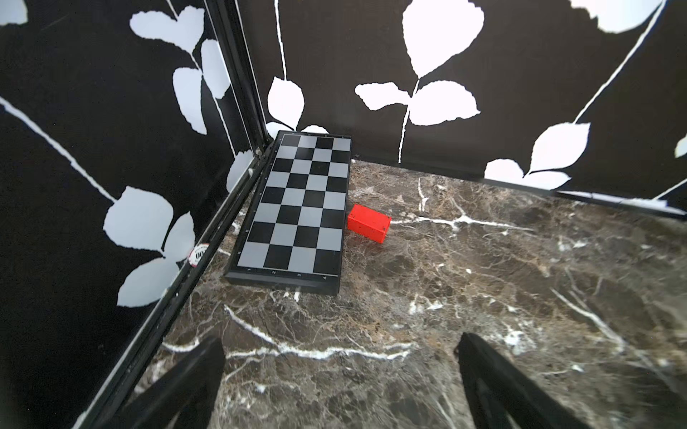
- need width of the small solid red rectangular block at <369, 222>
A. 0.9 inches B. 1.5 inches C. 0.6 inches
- B
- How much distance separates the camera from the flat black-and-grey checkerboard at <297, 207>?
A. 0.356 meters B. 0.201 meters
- A
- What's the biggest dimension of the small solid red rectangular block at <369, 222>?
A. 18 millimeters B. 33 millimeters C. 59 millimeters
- C
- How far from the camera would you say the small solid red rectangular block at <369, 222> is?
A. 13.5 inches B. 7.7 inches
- A
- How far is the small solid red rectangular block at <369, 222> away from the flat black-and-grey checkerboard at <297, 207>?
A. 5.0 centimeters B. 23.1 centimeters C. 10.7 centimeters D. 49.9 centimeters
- C
